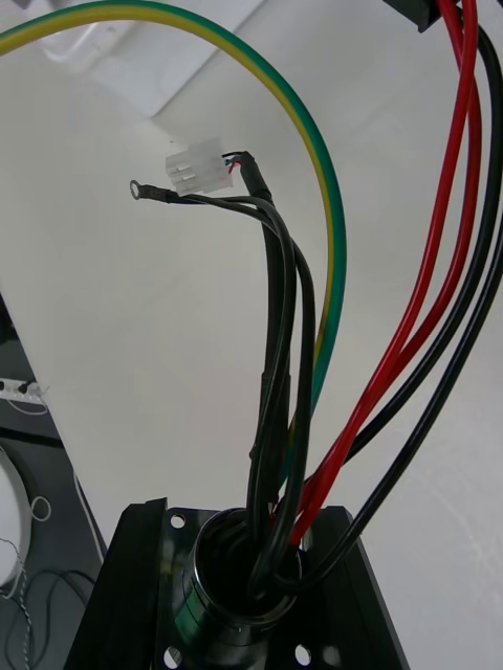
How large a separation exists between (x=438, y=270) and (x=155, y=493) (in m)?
0.29

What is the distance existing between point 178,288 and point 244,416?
0.12 meters

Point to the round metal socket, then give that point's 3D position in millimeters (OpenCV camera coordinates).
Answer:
(236, 593), at (-2, 53, 84)

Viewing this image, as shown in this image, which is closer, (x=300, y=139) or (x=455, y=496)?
(x=455, y=496)

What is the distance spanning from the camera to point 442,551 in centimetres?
25.9

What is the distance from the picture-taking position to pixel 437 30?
0.27 meters

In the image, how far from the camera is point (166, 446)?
1.156ft

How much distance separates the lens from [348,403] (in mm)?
289

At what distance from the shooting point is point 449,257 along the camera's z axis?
260 mm

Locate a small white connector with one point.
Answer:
(195, 168)

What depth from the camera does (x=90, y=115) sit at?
40.2 cm

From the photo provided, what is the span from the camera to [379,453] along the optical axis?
0.913ft

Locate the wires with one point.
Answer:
[412,310]

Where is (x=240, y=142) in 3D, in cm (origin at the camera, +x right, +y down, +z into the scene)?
(-0.6, -15.5, 33.1)

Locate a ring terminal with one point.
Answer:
(137, 191)

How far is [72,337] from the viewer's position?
1.321 feet

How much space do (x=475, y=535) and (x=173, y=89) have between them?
0.40 metres

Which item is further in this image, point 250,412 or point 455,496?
point 250,412

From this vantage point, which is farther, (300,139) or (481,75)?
(300,139)

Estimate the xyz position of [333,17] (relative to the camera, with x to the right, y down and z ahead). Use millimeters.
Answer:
(64, -236, 303)

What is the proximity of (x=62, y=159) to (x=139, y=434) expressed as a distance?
290 millimetres
